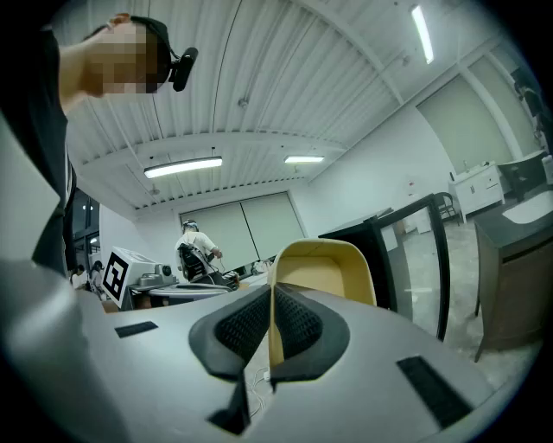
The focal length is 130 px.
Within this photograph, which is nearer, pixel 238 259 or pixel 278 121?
pixel 278 121

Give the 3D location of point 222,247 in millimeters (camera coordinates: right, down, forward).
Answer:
(-1449, 780, 3396)

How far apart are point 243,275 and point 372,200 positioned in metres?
4.141

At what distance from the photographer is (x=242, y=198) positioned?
375.4 centimetres

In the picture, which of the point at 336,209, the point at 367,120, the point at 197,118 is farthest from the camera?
the point at 336,209

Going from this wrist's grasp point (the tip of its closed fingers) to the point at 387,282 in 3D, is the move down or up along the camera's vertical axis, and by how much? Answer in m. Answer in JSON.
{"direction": "down", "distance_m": 0.226}

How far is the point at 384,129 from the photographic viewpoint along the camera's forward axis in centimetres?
219.8

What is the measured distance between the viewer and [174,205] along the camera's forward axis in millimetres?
2890

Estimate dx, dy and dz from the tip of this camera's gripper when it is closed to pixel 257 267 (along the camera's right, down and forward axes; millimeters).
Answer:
(-505, 1332, 3416)

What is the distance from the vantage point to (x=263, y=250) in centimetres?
384.9

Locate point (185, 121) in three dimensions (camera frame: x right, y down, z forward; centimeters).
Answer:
(-117.2, -126.6, 126.2)

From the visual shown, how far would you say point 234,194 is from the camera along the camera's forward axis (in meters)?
3.652

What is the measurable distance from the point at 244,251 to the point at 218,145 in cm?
276.7

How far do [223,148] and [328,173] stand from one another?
10.897 feet

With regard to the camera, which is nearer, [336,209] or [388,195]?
[388,195]

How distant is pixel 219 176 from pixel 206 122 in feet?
4.906

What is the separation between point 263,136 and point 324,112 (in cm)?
121.4

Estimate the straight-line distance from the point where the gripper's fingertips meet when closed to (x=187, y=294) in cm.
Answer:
10.5

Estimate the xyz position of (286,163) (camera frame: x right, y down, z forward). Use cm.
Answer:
(30.6, -149.2, 339.3)

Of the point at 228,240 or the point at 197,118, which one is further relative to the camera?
the point at 228,240

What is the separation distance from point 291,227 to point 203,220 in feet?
8.946

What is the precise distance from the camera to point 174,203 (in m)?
2.886

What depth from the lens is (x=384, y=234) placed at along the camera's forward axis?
45.6cm

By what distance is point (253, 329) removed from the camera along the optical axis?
0.073 m

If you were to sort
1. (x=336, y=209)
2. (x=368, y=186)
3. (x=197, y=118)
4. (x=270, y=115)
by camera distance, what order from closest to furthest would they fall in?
(x=197, y=118) → (x=270, y=115) → (x=368, y=186) → (x=336, y=209)

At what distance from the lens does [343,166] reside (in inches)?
137.42

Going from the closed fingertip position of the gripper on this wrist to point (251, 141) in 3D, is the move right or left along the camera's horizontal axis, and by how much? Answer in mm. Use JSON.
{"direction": "left", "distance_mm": 395}
